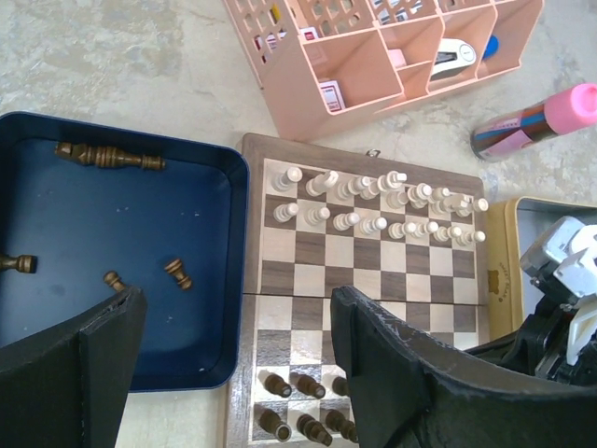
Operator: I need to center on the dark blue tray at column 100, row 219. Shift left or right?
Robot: left
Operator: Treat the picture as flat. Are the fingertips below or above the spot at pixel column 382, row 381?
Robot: above
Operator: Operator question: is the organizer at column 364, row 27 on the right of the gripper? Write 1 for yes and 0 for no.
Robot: 1
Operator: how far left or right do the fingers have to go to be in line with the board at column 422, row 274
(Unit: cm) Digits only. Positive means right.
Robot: 16.8
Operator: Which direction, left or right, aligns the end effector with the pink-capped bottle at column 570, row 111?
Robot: right
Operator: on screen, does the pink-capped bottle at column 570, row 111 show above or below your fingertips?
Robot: above
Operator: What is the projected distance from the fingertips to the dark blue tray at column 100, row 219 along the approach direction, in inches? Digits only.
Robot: 5.7
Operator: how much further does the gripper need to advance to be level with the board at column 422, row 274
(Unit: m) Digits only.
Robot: 0.157
